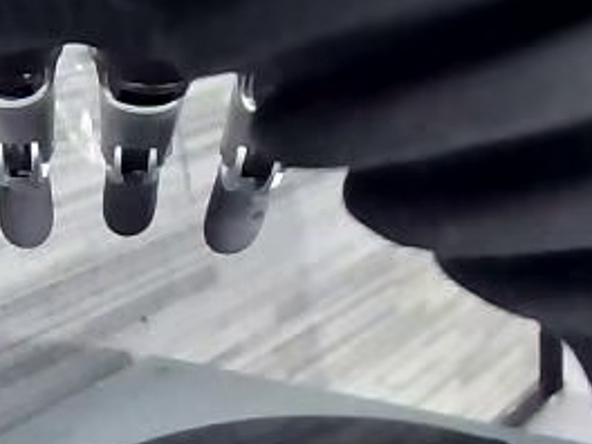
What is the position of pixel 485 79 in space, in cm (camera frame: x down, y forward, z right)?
(-1.2, 6.8, 1.6)

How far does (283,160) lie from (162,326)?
77.3cm

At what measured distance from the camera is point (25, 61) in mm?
133

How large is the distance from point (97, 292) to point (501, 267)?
72.0 centimetres

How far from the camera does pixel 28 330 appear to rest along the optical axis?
691 millimetres

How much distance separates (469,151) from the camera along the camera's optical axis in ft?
0.252

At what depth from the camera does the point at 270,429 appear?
471mm

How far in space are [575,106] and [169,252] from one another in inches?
31.18

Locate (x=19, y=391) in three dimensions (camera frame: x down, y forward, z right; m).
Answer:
(0.183, 0.683, -0.299)

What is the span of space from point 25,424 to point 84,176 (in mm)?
281

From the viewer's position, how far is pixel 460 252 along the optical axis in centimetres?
8.7

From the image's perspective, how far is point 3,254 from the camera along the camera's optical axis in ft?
2.189

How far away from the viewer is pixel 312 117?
0.079m

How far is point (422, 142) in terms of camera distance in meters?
0.074

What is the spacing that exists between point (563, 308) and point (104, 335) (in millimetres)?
736

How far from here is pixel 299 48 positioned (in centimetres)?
7.4

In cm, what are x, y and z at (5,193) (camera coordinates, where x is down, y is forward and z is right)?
(-0.8, 16.6, -7.4)

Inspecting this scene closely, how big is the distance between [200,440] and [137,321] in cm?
35.5
